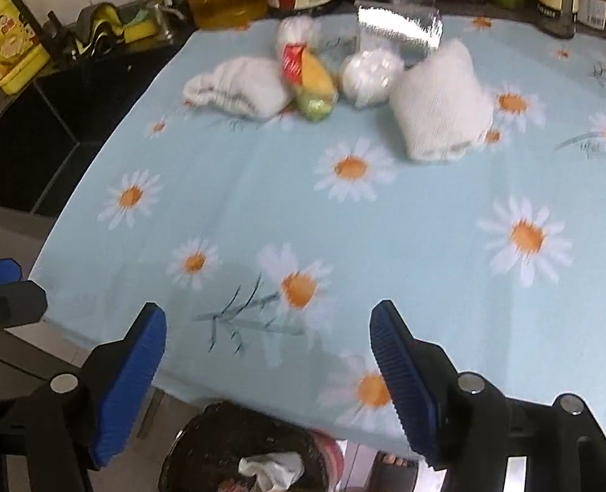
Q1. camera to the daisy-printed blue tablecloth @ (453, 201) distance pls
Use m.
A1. 0.233m.

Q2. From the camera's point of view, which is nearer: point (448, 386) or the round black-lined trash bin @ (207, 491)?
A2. Point (448, 386).

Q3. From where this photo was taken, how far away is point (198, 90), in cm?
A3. 29.9cm.

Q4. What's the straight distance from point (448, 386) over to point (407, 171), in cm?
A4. 19.7cm.

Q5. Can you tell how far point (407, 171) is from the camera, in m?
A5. 0.254m.

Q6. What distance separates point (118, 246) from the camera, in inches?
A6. 10.6in.

